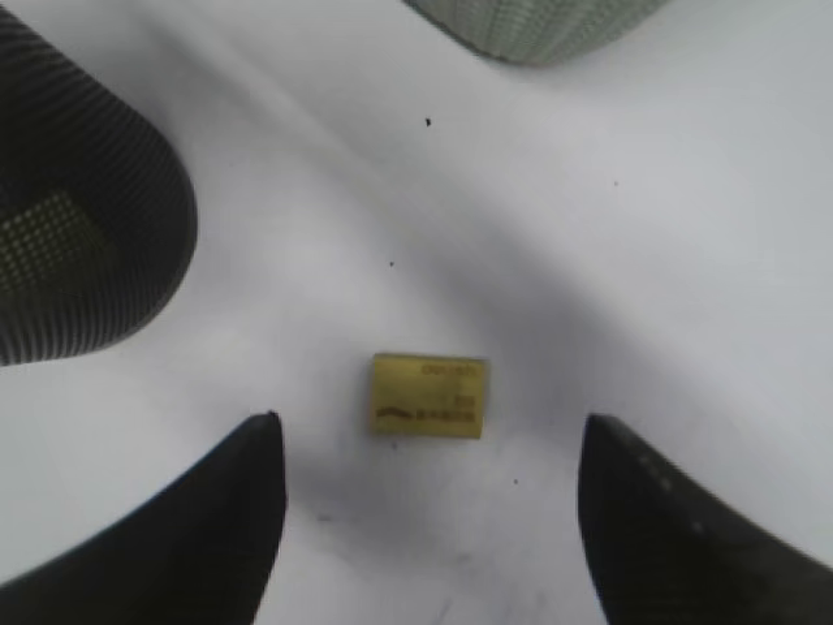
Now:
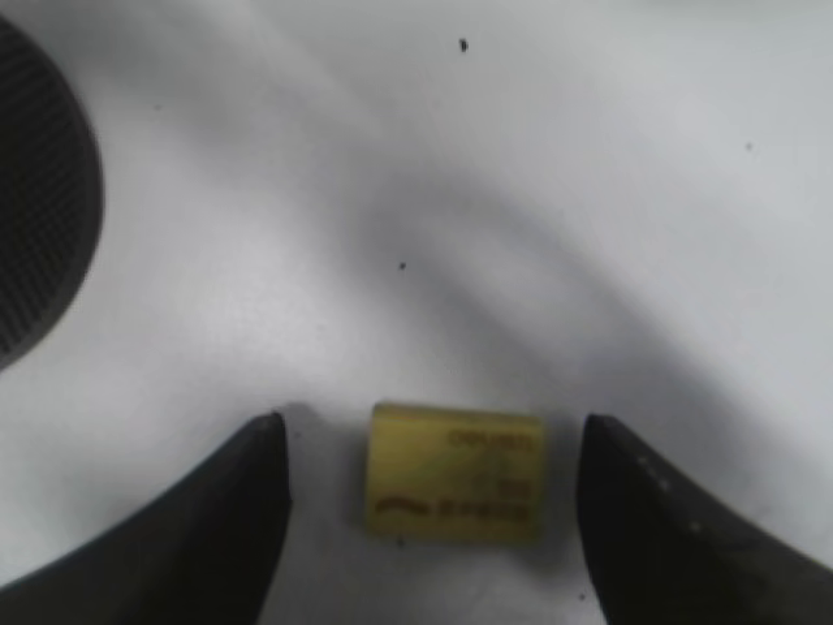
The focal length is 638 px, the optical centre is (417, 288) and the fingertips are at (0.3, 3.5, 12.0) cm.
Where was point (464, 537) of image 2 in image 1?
[433, 432]
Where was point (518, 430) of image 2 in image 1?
[467, 364]
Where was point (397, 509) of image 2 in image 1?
[390, 415]
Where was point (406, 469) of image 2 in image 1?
[395, 390]
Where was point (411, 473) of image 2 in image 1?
[398, 392]
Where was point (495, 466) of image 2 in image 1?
[452, 387]
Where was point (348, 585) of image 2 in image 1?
[359, 473]
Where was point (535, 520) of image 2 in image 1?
[479, 421]
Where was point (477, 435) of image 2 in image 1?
[440, 367]
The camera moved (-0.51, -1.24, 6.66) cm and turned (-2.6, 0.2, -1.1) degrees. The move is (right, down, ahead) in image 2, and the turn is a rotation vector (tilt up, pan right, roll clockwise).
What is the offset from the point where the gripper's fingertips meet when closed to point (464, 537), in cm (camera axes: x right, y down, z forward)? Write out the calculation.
Match in image 1: (433, 432)
Lens distortion: small
With the camera's turn undone = (433, 432) rotated by (2.6, -0.2, 1.1) degrees = (428, 402)
Shift in y = 402 - 537 = -135 px
Pixels from centre = 402 - 288 = 114 px
Depth = (focal length · move down - pixels from centre · move ahead) / shift = (638 · (-1.24) - 114 · 6.66) / (-135) = (-791.12 - 759.24) / (-135) = -1550.36 / (-135) = 11.5 cm
Right of the camera = (x - centre x) · depth / focal length = (464 - 417) · 11.5 / 638 = 0.8 cm
Down from the camera = (y - centre y) · depth / focal length = (537 - 288) · 11.5 / 638 = 4.5 cm
From the fingertips = (right, down, depth) - fingertips = (0.8, 4.5, 11.5) - (0.3, 3.5, 12.0) = (0.5, 1.0, -0.5) cm
Is that point where the fingertips would close? yes
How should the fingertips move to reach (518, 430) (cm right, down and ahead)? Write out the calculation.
Match in image 1: (467, 364)
Lens distortion: small
With the camera's turn undone = (467, 364) rotated by (2.6, -0.2, 1.1) degrees = (463, 336)
Shift in y = 336 - 430 = -94 px
Pixels from centre = 336 - 288 = 48 px
Depth = (focal length · move down - pixels from centre · move ahead) / shift = (638 · (-1.24) - 48 · 6.66) / (-94) = (-791.12 - 319.68) / (-94) = -1110.8 / (-94) = 11.8 cm
Right of the camera = (x - centre x) · depth / focal length = (518 - 417) · 11.8 / 638 = 1.9 cm
Down from the camera = (y - centre y) · depth / focal length = (430 - 288) · 11.8 / 638 = 2.6 cm
From the fingertips = (right, down, depth) - fingertips = (1.9, 2.6, 11.8) - (0.3, 3.5, 12.0) = (1.6, -0.9, -0.2) cm
Is that point where the fingertips would close? yes
